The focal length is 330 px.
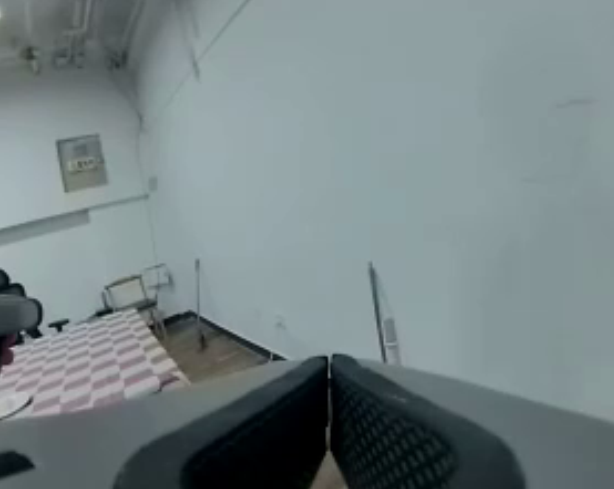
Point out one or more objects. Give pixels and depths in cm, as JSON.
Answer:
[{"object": "handle", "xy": [391, 337], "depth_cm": 135.2}]

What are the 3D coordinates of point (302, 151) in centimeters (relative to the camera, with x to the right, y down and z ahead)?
(-2.3, -40.5, 142.4)

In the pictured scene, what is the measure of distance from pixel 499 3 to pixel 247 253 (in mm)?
1857

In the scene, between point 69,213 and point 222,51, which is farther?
point 69,213

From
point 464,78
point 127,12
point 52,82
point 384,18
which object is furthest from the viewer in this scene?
point 52,82

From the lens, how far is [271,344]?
2.253 metres

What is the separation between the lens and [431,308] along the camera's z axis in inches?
45.30

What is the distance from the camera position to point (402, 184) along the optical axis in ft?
3.559

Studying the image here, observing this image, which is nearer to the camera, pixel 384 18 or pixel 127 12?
pixel 384 18

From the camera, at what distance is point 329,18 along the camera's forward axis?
42.58 inches

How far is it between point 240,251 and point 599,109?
2.010m

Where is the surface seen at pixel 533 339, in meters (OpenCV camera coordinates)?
(0.668, 0.305, 0.878)

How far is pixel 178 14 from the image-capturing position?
6.529ft

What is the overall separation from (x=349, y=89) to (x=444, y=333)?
947mm

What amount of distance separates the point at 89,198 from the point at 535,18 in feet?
12.242

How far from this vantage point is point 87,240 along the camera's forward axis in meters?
3.111

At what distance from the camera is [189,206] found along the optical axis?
272.6 cm

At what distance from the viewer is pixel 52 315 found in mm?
2907
